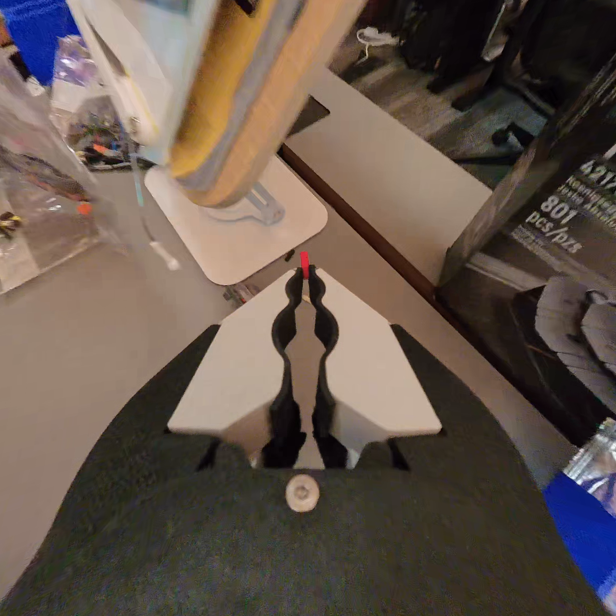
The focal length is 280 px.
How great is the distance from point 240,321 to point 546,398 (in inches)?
11.59

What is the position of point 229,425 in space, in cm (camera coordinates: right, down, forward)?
(-1.8, 2.6, 6.5)

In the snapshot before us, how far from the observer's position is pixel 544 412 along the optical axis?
26.9 cm

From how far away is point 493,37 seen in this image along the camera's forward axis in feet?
5.35

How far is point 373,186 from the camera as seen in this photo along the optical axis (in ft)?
1.21

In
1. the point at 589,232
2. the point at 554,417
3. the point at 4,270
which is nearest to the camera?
the point at 589,232

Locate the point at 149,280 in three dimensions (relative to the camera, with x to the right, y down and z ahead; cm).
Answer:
(-18.4, -3.3, 32.6)

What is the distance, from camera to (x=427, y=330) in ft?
0.98

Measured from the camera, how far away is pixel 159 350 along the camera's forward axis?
29.7cm

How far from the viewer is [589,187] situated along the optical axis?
141 millimetres

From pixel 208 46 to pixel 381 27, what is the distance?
7.906 feet

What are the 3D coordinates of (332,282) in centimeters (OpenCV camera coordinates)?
(1.0, -1.1, 11.7)

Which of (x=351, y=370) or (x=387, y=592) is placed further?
(x=351, y=370)

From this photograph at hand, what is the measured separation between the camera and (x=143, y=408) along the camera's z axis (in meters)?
0.07

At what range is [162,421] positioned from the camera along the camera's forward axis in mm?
66

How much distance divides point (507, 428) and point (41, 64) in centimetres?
74.3

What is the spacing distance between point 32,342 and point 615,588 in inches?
19.91

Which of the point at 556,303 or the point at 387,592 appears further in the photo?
the point at 556,303

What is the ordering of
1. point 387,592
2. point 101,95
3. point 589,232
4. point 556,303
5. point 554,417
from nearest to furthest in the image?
1. point 387,592
2. point 589,232
3. point 556,303
4. point 554,417
5. point 101,95

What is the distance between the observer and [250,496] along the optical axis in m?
0.05

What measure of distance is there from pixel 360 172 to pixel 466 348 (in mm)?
258

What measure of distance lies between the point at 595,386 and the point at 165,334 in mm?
371

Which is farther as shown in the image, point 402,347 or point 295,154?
point 295,154
